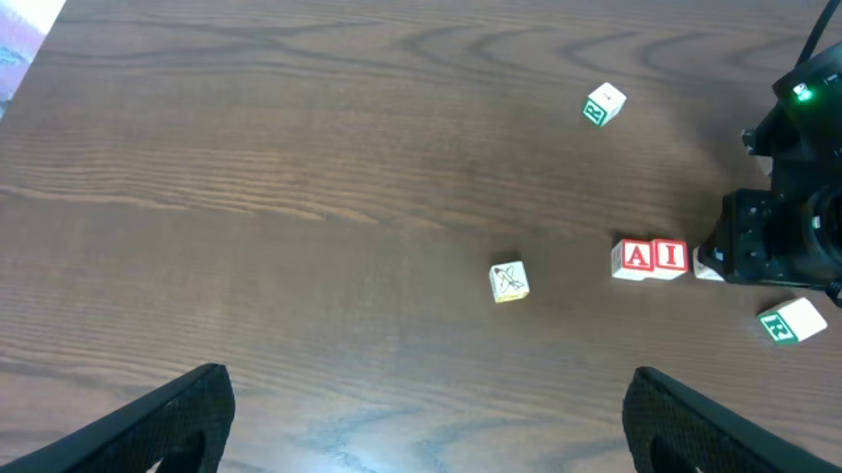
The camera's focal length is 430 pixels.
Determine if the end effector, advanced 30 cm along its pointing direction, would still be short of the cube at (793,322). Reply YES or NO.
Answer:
NO.
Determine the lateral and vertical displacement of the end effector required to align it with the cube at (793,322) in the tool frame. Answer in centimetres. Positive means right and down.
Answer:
32.5, 16.0
